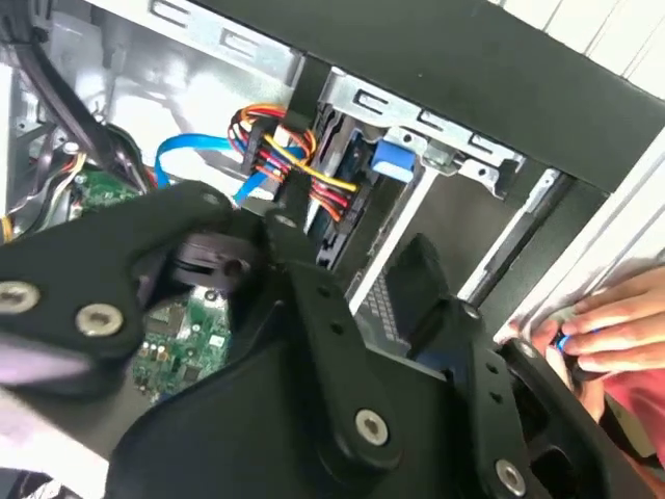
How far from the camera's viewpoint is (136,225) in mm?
83

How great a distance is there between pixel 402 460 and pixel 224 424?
0.029 meters

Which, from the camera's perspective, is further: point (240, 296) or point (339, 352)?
point (240, 296)

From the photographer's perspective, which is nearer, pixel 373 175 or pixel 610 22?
pixel 373 175

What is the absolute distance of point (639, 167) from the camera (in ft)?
1.149

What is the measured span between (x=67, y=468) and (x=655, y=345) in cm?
45.1

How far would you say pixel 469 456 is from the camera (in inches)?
2.68

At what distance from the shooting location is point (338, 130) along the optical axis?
20.4 cm

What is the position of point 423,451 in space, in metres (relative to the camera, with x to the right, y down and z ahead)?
(0.016, 0.035, 0.070)

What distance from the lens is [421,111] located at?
0.145 m

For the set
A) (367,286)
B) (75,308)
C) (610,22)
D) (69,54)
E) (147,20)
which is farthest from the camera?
(610,22)

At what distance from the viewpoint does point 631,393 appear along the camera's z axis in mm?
627

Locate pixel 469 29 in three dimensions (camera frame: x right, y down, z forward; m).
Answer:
(0.043, -0.068, 0.128)

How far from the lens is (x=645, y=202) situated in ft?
1.208

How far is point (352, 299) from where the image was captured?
0.670ft

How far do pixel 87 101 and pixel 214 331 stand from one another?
22.7 centimetres

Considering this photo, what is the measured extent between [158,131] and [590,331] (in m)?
0.424

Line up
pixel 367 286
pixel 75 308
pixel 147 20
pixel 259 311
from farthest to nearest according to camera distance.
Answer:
pixel 367 286 → pixel 147 20 → pixel 259 311 → pixel 75 308

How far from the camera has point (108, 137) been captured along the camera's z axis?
0.197 metres

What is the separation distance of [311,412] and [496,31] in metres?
0.126

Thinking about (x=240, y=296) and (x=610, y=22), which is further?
(x=610, y=22)

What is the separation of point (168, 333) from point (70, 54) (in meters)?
0.247

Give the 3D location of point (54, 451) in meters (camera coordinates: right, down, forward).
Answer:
(-0.039, 0.029, 0.058)
